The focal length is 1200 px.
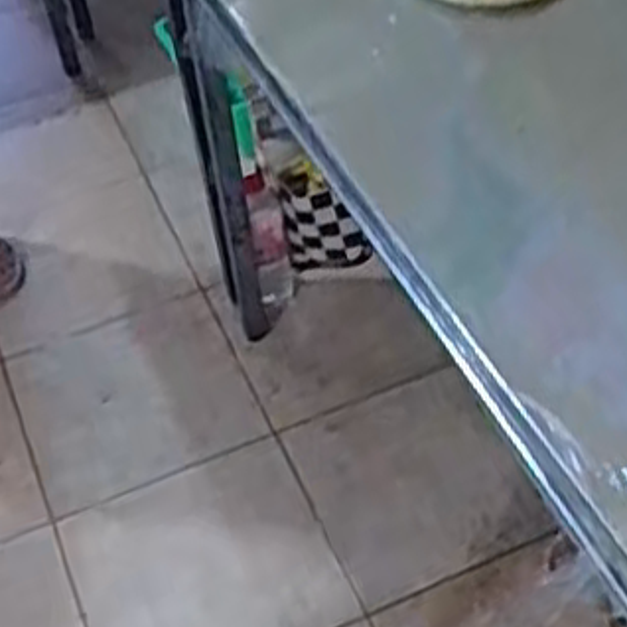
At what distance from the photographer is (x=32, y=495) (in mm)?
1577

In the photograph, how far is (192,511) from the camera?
1511 mm

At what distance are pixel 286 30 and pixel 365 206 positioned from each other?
166 mm

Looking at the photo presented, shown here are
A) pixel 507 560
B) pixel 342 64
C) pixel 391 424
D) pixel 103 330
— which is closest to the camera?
pixel 342 64

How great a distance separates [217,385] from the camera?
162.4 centimetres

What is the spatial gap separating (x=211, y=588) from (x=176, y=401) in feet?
0.921

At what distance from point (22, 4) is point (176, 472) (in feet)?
2.974

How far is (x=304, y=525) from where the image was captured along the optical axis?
147.2cm

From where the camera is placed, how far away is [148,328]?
1700mm

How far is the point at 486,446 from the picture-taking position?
4.804ft

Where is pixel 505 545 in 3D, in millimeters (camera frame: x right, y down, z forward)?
(223, 269, 1386)

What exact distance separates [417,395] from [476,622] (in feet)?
1.036

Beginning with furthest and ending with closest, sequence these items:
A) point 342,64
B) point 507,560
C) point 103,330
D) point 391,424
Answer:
1. point 103,330
2. point 391,424
3. point 507,560
4. point 342,64

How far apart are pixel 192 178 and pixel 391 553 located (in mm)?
640

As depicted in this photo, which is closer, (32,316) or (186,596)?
(186,596)

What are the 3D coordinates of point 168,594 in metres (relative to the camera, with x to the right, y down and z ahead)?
(-0.168, 0.329, 1.439)

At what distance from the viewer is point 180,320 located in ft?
5.589

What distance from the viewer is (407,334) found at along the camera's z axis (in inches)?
62.74

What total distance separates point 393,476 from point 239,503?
19.4 cm

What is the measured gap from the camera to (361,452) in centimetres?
151.8

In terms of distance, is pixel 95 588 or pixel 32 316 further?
pixel 32 316

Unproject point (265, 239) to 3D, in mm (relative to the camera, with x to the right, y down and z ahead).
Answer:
(-63, -97, 1595)

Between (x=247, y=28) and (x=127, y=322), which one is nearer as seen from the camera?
(x=247, y=28)
